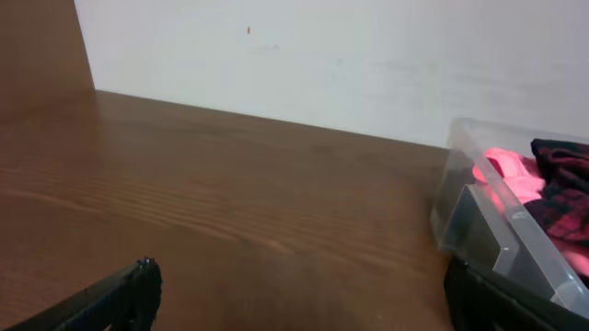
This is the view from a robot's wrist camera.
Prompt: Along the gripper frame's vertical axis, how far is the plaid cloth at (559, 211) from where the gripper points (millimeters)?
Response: It's 64 millimeters down.

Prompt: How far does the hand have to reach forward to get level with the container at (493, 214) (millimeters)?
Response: Approximately 113 millimeters.

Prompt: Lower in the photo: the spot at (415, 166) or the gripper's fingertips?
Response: In the photo, the gripper's fingertips appear lower than the spot at (415, 166).

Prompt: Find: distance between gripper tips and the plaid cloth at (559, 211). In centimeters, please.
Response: Estimated at 25.2 centimeters.

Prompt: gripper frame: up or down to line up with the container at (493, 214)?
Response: The gripper should go down.

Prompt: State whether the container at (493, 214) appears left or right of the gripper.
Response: Right, that's it.

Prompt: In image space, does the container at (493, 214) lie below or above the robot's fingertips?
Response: The container at (493, 214) appears above the robot's fingertips in the image.

